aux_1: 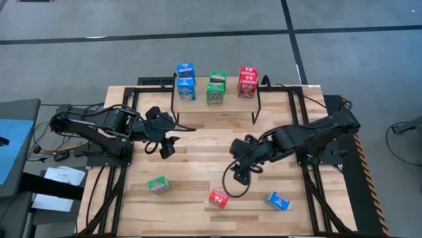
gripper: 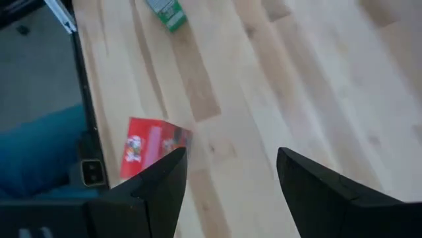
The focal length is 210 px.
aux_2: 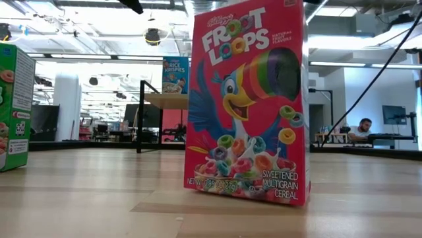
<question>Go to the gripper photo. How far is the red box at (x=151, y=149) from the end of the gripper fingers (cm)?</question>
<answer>Measured from the fingertips, the red box at (x=151, y=149) is 15.7 centimetres away.</answer>
